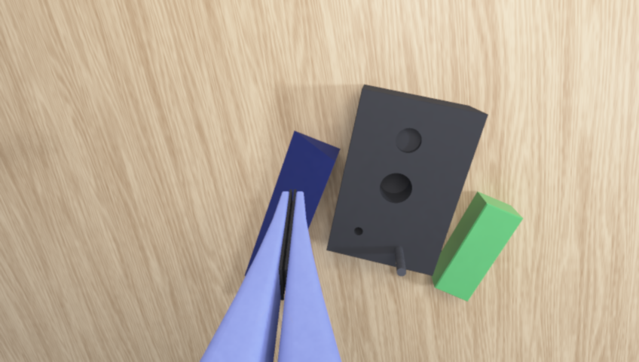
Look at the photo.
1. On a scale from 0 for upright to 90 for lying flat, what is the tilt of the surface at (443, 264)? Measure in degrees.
1
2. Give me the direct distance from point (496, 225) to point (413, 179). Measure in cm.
7
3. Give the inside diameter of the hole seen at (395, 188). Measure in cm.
2
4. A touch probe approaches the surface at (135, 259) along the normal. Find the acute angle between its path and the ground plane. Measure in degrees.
90
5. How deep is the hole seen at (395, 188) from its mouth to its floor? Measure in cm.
2
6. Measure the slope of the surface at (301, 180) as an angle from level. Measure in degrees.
45
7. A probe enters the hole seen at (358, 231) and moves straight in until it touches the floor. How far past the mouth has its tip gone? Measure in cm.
1
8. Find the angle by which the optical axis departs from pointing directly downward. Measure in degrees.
20
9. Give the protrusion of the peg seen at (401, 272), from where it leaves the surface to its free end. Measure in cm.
3
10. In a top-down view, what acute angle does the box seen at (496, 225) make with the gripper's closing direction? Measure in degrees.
69
